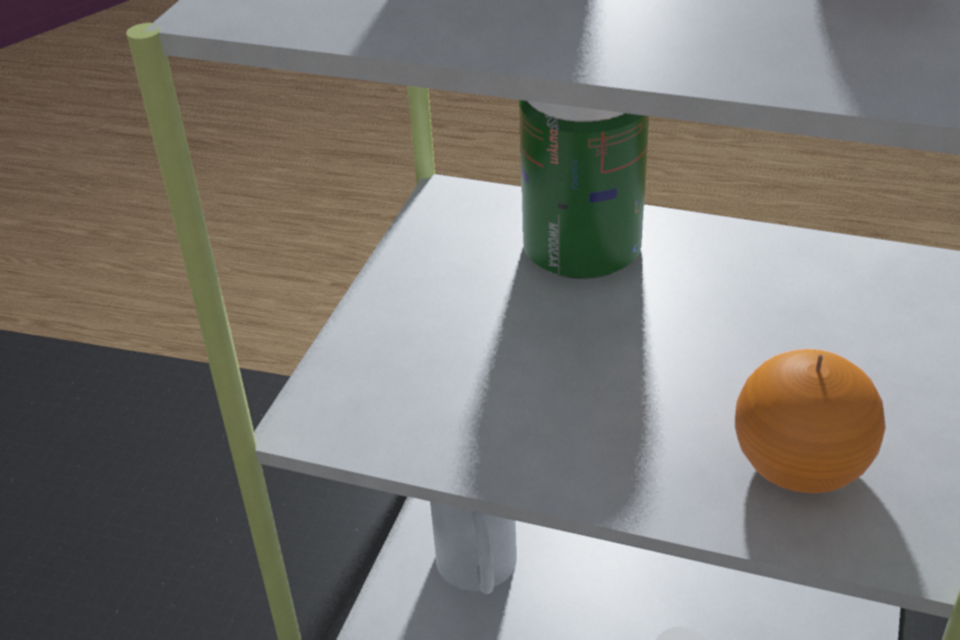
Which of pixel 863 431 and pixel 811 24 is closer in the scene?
pixel 811 24

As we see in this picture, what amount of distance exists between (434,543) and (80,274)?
1771 mm

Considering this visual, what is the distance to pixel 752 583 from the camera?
946 millimetres

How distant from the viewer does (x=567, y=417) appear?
718 mm

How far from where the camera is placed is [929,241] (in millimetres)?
2472

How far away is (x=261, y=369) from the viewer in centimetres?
225.4

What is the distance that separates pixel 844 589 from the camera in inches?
24.47

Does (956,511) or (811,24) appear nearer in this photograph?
(811,24)

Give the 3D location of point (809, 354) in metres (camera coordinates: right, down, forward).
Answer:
(0.177, 0.019, 0.646)

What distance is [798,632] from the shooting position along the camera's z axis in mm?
909

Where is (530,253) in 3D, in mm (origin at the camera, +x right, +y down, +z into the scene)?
(35, -46, 827)

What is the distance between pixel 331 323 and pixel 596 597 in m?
0.323

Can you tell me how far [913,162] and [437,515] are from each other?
211.3 centimetres

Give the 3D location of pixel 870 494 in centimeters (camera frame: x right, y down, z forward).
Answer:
(21.5, 9.6, 66.1)

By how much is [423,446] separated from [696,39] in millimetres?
302

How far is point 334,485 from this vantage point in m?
1.061

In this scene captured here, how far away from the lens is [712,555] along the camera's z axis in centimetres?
63.8

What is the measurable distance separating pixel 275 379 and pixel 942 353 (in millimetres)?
648

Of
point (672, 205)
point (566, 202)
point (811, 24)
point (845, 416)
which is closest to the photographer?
point (811, 24)

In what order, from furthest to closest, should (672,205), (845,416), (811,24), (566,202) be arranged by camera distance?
(672,205), (566,202), (845,416), (811,24)

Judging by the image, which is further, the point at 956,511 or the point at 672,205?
the point at 672,205

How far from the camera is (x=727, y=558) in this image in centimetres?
63.5

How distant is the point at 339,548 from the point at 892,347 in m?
0.486
